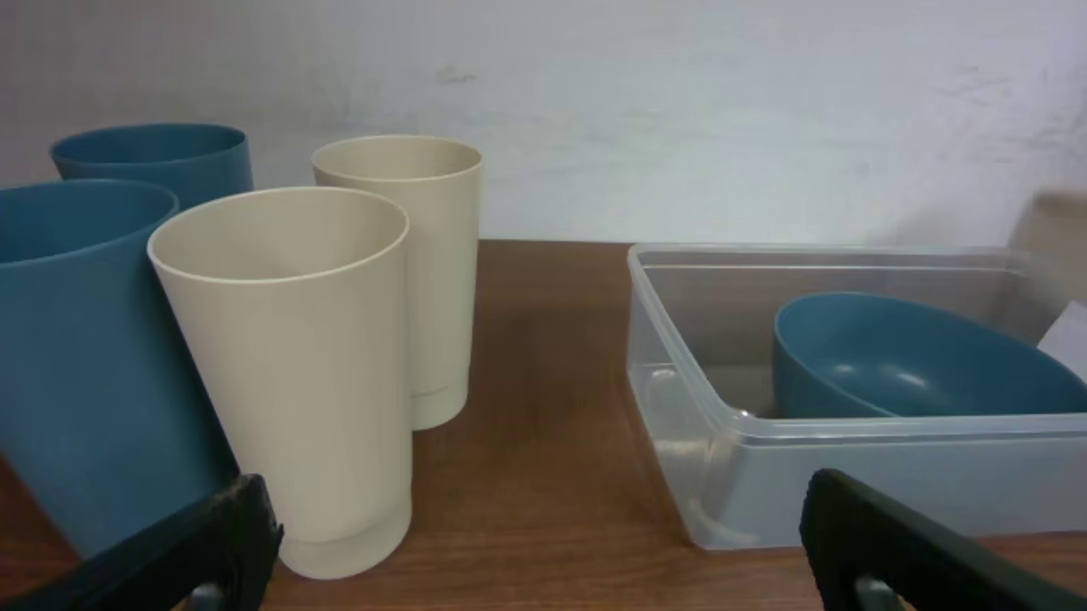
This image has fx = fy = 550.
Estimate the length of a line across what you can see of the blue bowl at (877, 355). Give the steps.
Physical size: about 16.9 cm
Edges: (773, 357), (1041, 352)
Apparent size = sqrt((1041 - 773)^2 + (357 - 352)^2) = 268 px
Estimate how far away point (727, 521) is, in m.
0.27
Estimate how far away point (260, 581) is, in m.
0.09
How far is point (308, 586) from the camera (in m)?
0.26
